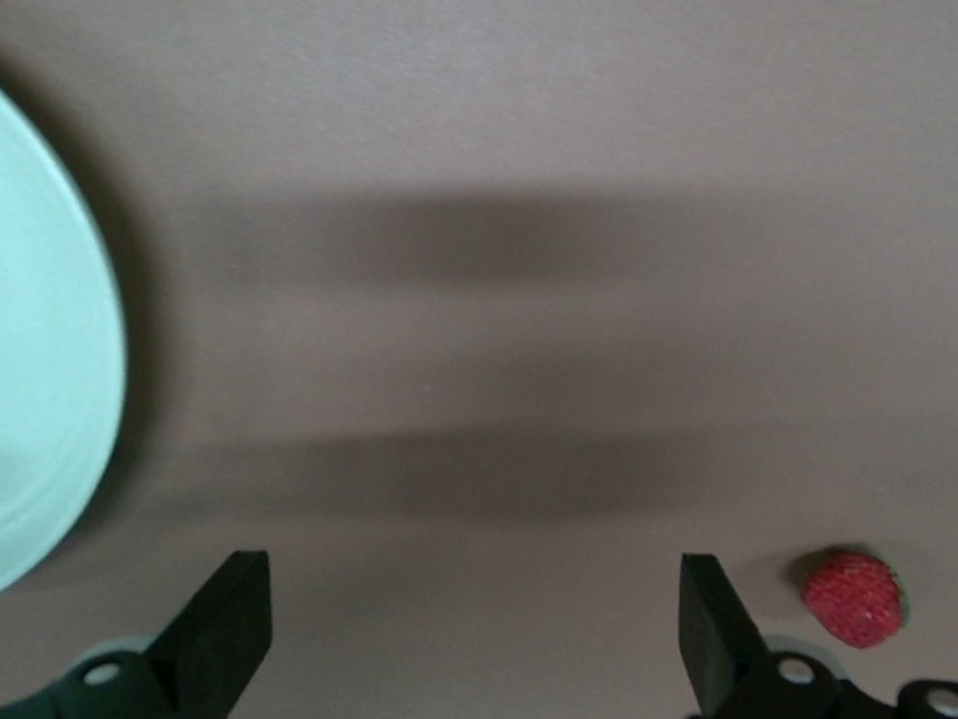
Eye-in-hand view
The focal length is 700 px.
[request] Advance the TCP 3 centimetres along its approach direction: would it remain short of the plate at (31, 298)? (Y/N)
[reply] Y
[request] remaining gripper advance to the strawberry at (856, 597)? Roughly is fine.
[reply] 7 centimetres forward.
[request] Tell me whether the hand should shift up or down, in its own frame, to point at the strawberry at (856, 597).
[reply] It's down in the gripper's frame.
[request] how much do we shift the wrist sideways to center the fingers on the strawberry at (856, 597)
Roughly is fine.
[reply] Close to 13 centimetres to the right.
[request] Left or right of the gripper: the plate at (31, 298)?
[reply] Confirmed: left.
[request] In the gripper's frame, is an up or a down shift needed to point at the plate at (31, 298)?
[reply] It's up in the gripper's frame.
